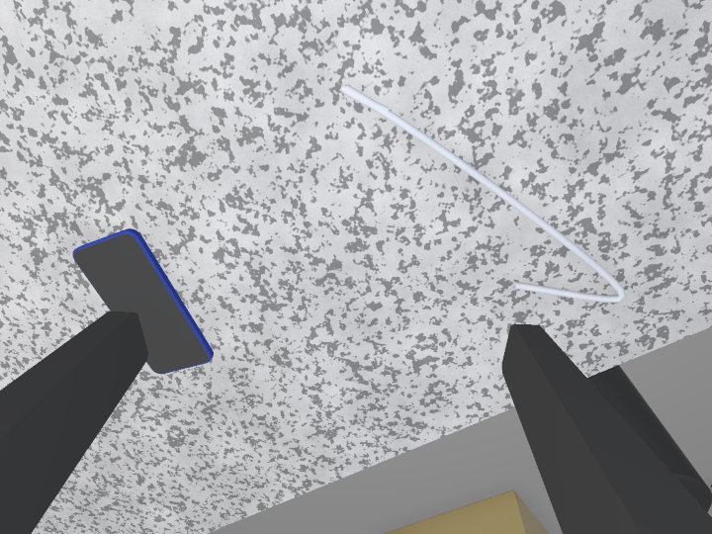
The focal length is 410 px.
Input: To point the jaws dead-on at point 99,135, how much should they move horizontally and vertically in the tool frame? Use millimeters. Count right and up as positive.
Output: -197, +9
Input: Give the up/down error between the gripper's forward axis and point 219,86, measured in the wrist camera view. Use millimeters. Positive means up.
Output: +44
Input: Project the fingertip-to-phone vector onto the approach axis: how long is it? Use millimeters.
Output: 224
